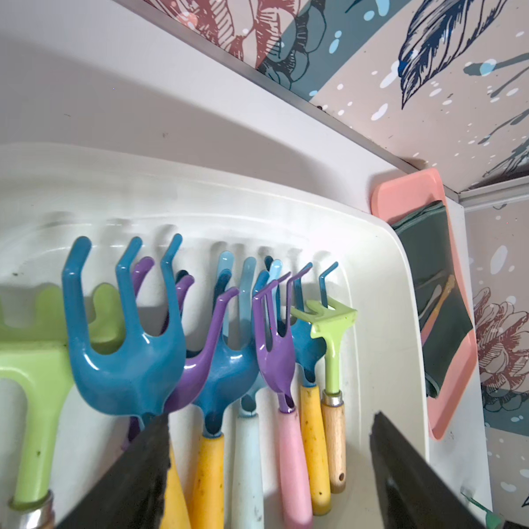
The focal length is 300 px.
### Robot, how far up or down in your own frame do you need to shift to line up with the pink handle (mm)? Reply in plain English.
It's 175 millimetres down.

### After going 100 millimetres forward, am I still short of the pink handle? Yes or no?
No.

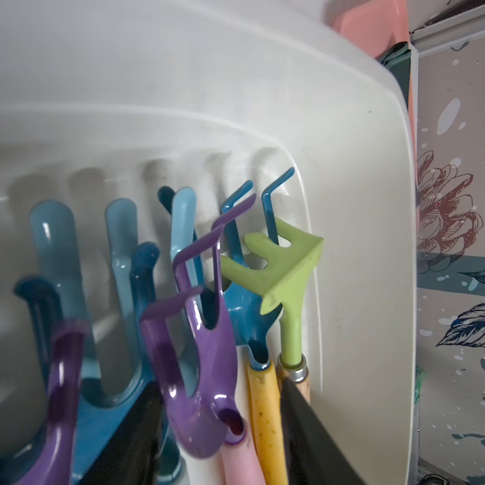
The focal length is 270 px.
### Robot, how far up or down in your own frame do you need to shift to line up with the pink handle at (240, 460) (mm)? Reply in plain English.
It's 74 millimetres down.

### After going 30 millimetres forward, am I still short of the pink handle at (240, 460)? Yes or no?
No.

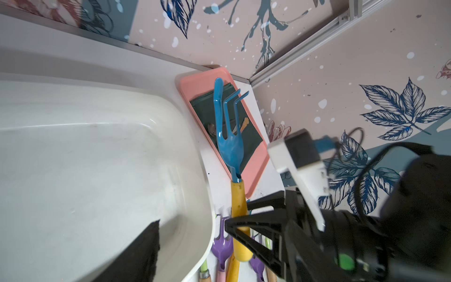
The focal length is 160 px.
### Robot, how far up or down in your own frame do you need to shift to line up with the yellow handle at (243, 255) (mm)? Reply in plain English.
It's 133 millimetres down.

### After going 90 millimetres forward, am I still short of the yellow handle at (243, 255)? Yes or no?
No.

